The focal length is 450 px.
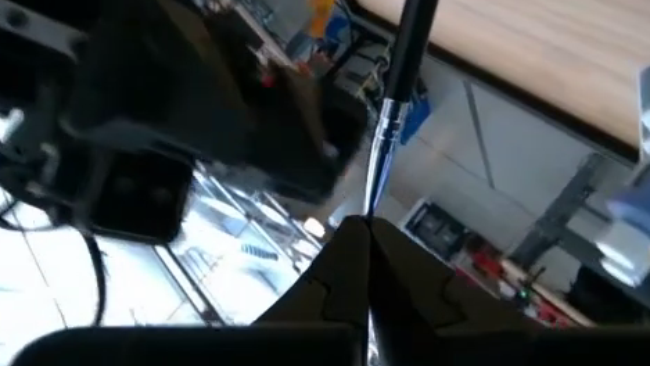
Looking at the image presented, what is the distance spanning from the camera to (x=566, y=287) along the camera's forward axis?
397.0 centimetres

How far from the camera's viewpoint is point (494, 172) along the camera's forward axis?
4.502 m

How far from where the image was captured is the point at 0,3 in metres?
0.149

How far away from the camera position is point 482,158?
4361 mm

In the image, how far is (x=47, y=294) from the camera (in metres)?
3.456

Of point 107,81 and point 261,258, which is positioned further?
point 261,258

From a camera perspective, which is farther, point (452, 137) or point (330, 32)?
point (452, 137)

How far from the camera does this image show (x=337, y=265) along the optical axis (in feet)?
0.259

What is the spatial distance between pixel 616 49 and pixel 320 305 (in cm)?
44.5

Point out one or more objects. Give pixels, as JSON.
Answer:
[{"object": "thin dark-handled brush", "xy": [413, 6]}, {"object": "silver ferrule", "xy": [373, 193]}]

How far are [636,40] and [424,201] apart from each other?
16.585 feet

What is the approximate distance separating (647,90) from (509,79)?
0.327m

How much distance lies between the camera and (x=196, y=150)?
155 mm

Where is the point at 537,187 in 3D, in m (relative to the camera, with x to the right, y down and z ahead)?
(1.882, 0.041, 3.969)

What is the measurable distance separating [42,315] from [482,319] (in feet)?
13.517

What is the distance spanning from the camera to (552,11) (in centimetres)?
41.3

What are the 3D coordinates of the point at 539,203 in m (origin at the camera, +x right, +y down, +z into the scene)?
(2.039, 0.189, 4.249)

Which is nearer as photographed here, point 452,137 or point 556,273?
point 556,273
